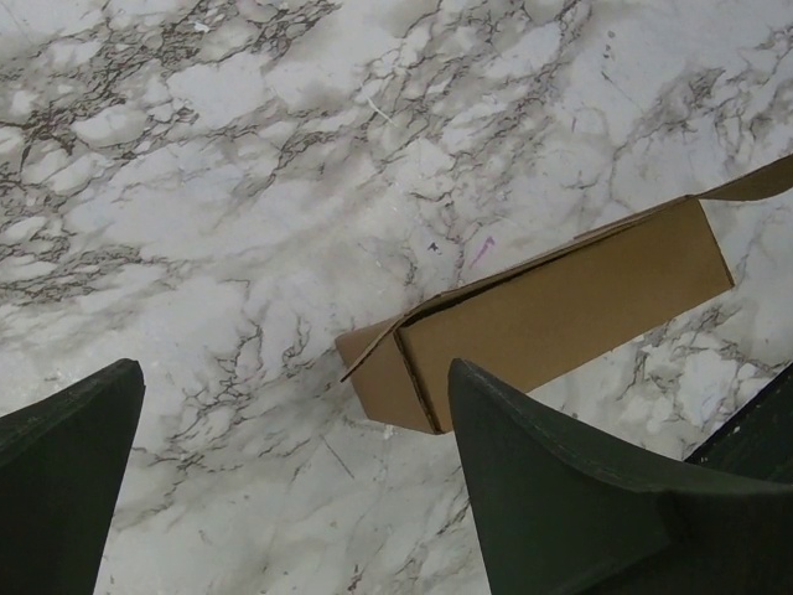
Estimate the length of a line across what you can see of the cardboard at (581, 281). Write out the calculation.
Real size ≈ 5.3 cm
Edges: (566, 244), (610, 348)
Size in the image = √((610 − 566)² + (348 − 244)²) = 113 px
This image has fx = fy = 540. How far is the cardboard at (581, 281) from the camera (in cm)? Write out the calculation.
Depth = focal length × real size / size in the image = 540 × 5.3 / 113 = 25.3 cm
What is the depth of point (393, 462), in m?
0.311
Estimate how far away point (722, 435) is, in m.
0.366
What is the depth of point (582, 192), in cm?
36.7
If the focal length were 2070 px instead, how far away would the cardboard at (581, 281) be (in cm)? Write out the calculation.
Depth = focal length × real size / size in the image = 2070 × 5.3 / 113 = 97.1 cm
